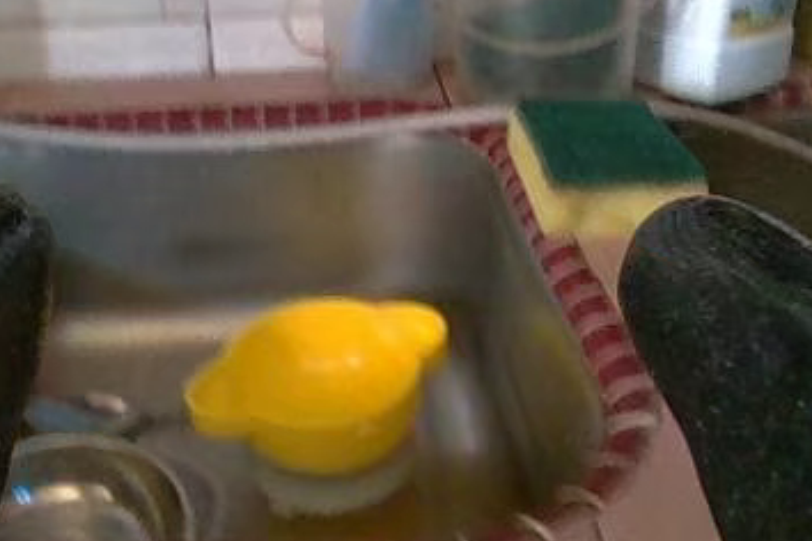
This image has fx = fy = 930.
The yellow plastic bowl near <317, 381> lies at roughly 0.50 m from the camera.
The breadth of the yellow plastic bowl near <317, 381> is about 0.12 m.
